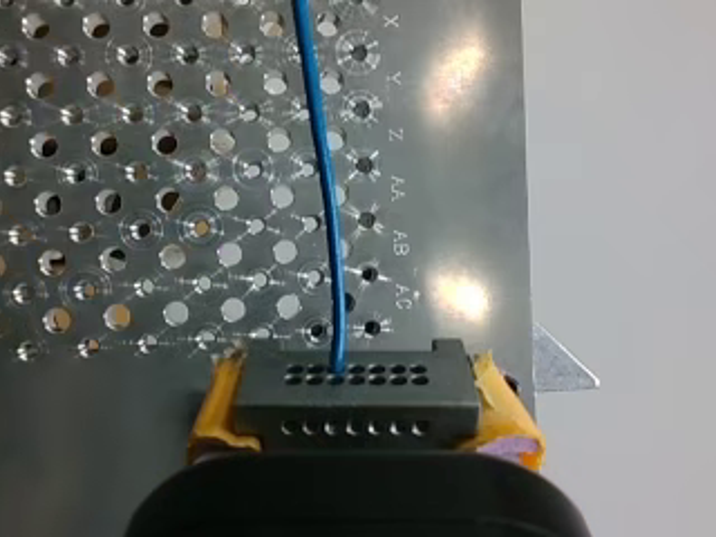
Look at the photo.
point column 99, row 153 camera depth: 23.4 centimeters
distance camera to point column 634, row 189: 27.9 centimeters
distance from camera to point column 428, row 193: 25.1 centimeters
true distance point column 269, row 325 to point column 428, row 193: 7.6 centimeters
estimated 3D distance, point column 99, row 153 to point column 634, row 189: 20.7 centimeters
